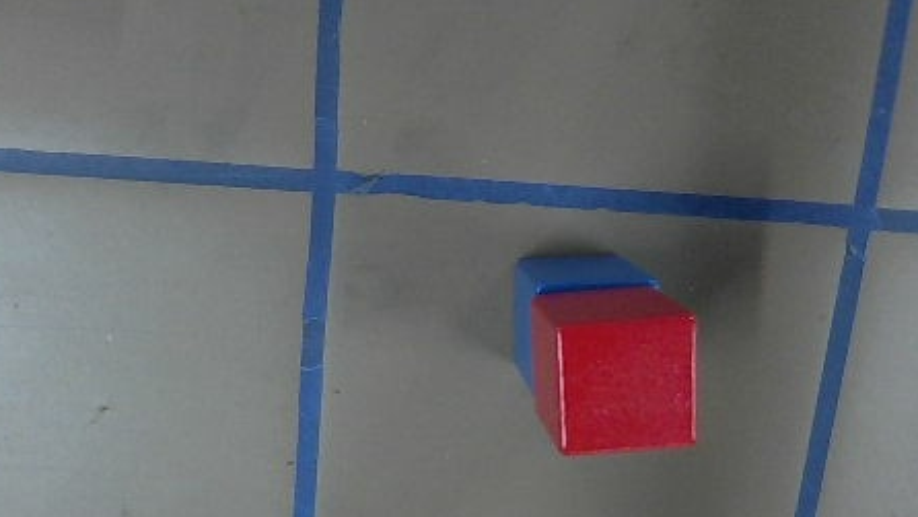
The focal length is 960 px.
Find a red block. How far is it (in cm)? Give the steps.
Pixel: (616, 351)
Endpoints: (611, 291), (621, 449)
Span in the image = sqrt((621 - 611)^2 + (449 - 291)^2) = 158 px
Actual span ≈ 5.9 cm
Depth = focal length * actual span / span in the image = 960 * 5.9 / 158 = 35.8 cm
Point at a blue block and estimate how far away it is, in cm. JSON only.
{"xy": [542, 274], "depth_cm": 39.2}
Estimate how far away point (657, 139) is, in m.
0.410
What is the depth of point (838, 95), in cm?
40.7
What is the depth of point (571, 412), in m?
0.339
